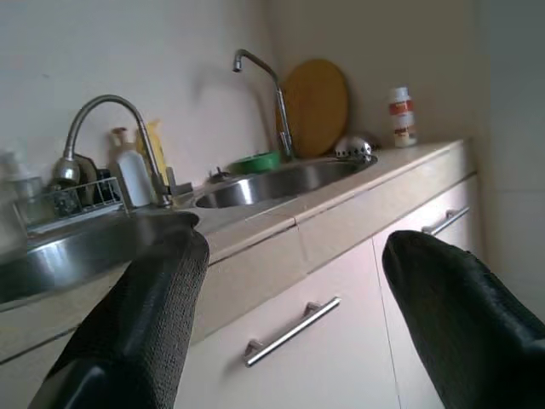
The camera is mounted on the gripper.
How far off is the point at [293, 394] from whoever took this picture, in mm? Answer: 451 mm
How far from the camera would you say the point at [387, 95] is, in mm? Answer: 867 mm
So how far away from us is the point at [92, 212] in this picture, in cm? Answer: 74.0 cm
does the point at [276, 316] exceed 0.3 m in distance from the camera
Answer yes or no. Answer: yes
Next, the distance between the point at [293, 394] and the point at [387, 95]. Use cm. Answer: 71.5 cm
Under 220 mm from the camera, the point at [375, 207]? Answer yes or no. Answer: no
